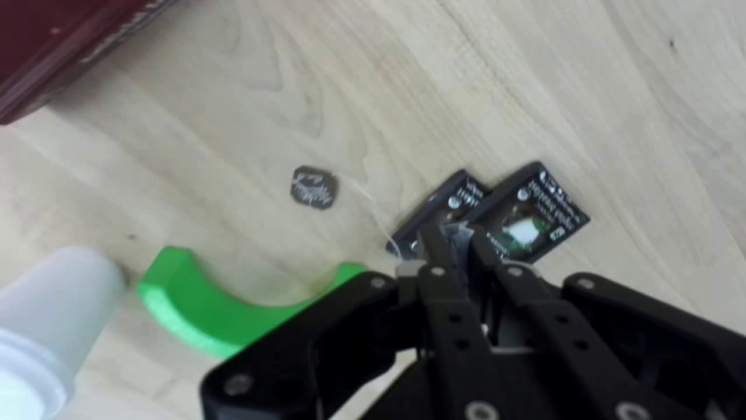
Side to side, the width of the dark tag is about 1.1 inches.
